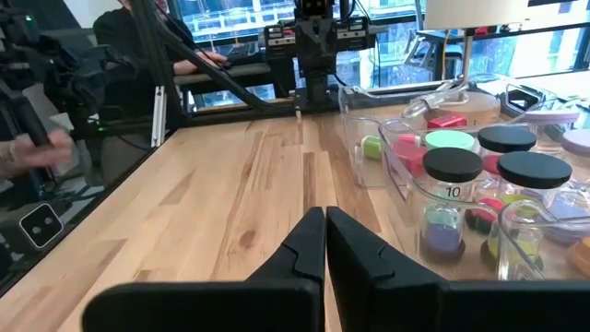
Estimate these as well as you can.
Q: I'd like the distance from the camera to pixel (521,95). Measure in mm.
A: 584 millimetres
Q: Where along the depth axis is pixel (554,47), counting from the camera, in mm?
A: 2963 millimetres
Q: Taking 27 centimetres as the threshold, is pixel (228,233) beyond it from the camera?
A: Yep
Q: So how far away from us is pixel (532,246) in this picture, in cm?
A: 22.6 centimetres
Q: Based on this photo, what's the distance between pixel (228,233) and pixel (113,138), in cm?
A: 62.4 centimetres
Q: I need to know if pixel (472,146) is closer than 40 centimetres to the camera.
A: Yep
